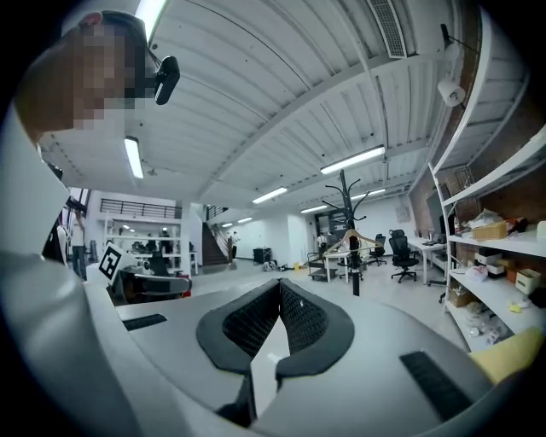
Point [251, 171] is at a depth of 3.04 m.
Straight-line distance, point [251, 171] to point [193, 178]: 1.62 m.
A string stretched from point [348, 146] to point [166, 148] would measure 3.49 m.
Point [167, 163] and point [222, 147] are 1.39 m apart.
